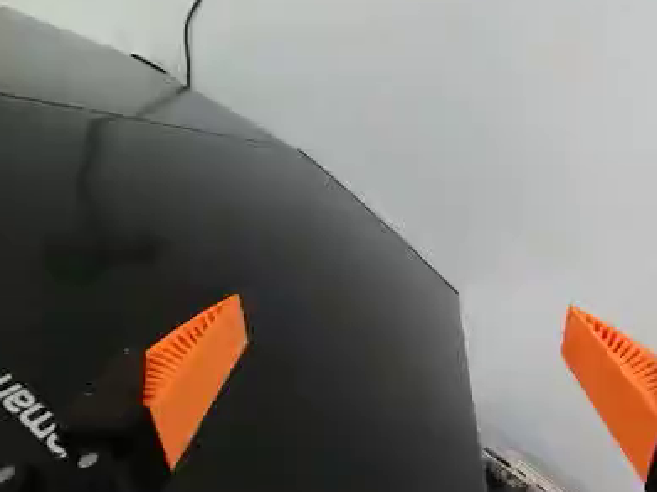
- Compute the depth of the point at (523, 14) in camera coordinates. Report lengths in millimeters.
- Roughly 738 mm.
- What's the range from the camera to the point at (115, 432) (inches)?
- I'd estimate 4.8 in.
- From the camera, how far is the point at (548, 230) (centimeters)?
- About 78.0 cm.
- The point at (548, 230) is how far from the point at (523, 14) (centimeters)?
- I'd say 45.1 cm.
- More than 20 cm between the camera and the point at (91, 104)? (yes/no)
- Yes.
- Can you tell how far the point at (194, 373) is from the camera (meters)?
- It's about 0.151 m away.
